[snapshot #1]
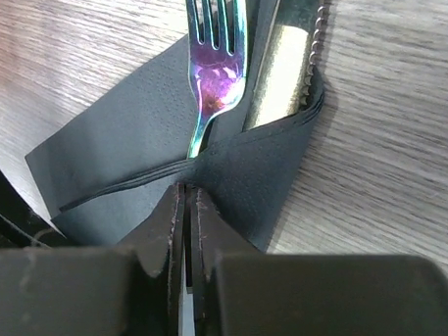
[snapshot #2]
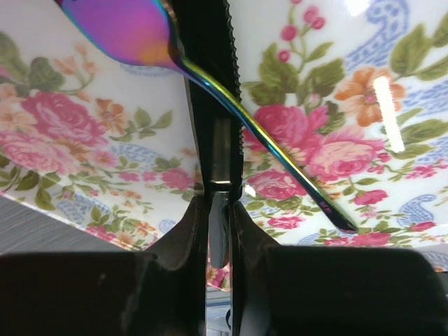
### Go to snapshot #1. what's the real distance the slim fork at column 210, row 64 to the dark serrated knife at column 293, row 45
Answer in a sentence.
A string stretched from the slim fork at column 210, row 64 to the dark serrated knife at column 293, row 45 would measure 28mm.

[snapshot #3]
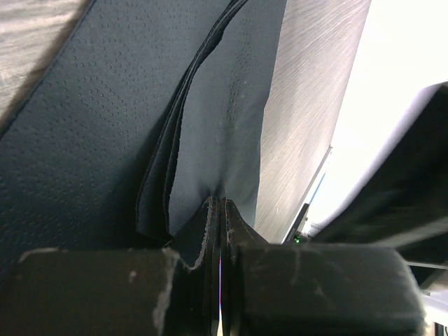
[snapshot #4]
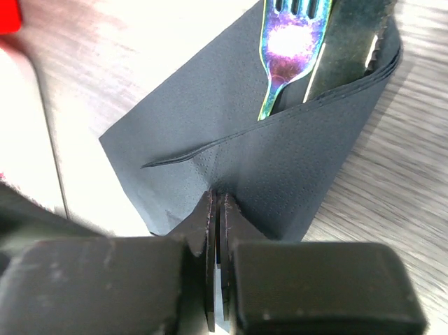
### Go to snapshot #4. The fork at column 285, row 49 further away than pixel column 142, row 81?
no

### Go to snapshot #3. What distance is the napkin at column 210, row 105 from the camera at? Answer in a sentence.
The napkin at column 210, row 105 appears at a camera distance of 119mm.

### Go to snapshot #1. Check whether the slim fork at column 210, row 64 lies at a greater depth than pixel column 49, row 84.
no

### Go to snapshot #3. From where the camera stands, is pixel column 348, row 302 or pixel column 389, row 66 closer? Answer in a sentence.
Of pixel column 348, row 302 and pixel column 389, row 66, the shallower in depth is pixel column 348, row 302.

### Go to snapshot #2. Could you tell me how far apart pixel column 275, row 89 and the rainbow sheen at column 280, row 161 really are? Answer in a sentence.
The segment joining pixel column 275, row 89 and the rainbow sheen at column 280, row 161 has a length of 37mm.

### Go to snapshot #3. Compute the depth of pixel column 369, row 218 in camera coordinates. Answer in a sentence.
Measured from the camera, pixel column 369, row 218 is 132mm away.

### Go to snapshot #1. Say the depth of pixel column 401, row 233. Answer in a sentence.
Relative to the camera, pixel column 401, row 233 sits at a depth of 117mm.

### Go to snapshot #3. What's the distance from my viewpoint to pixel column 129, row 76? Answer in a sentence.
The z-distance from the camera to pixel column 129, row 76 is 79mm.

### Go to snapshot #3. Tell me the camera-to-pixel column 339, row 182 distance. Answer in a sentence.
Measured from the camera, pixel column 339, row 182 is 752mm away.

